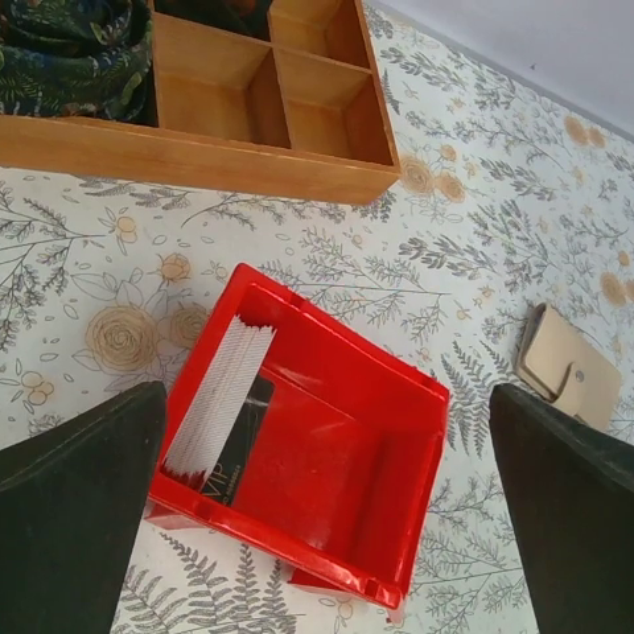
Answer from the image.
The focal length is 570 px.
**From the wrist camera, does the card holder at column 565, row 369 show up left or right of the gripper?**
right

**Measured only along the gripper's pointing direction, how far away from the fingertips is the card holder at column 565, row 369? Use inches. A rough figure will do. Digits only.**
8

